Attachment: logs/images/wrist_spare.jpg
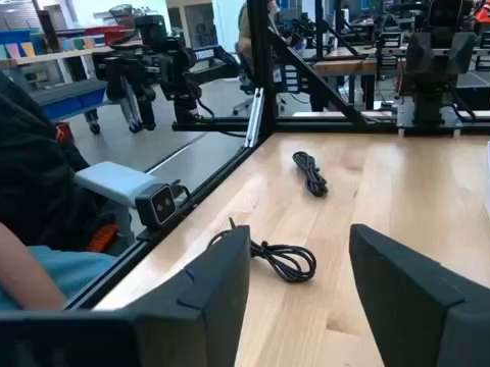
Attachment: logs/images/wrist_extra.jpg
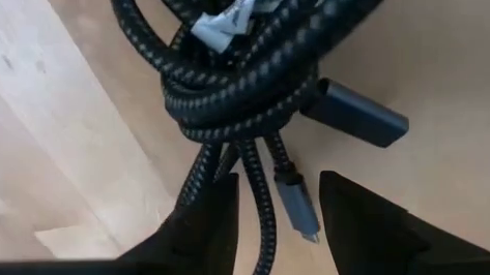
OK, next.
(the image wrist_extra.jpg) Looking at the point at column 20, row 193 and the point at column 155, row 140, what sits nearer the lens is the point at column 155, row 140.
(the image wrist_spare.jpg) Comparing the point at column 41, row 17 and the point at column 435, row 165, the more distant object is the point at column 41, row 17.
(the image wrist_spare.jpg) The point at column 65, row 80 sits 392.7 cm from the camera.
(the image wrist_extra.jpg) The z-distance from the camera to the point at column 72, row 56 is 11.1 cm.
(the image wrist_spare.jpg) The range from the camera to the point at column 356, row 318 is 27.1 cm.
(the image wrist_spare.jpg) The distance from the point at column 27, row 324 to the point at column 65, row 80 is 453.4 cm.
